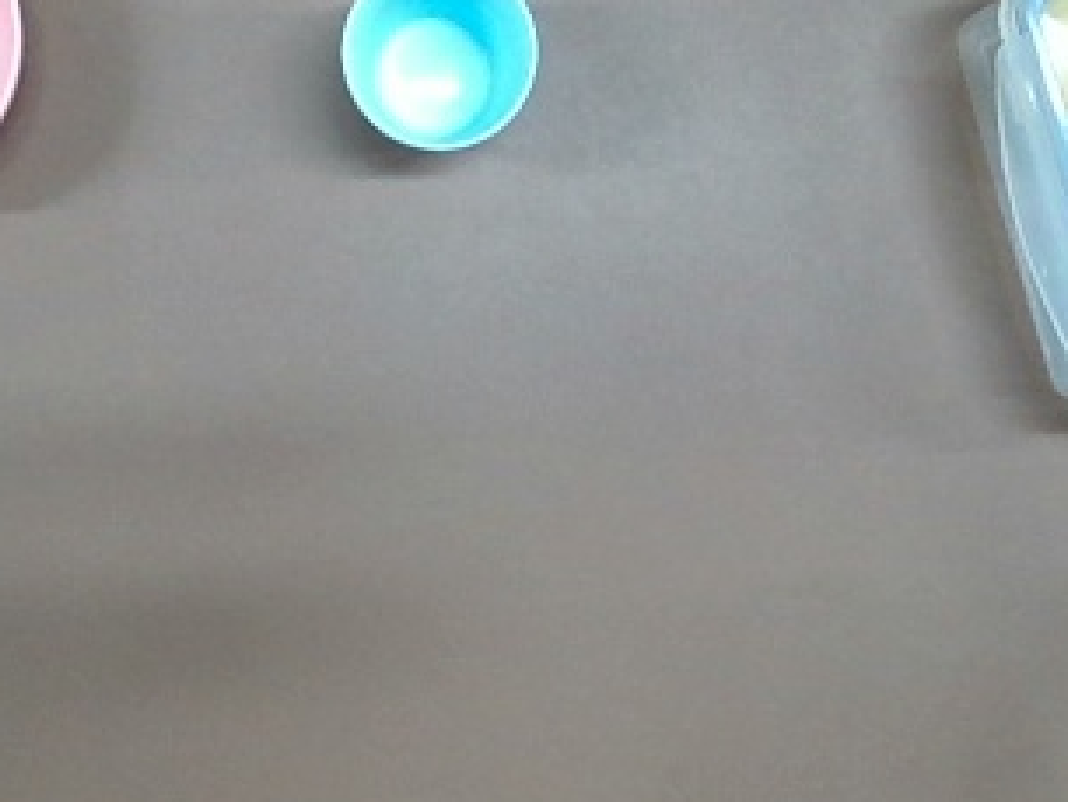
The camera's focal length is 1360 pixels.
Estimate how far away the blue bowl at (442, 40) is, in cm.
57.6
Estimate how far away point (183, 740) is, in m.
0.630
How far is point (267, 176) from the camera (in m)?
0.611
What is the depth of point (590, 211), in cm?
61.8
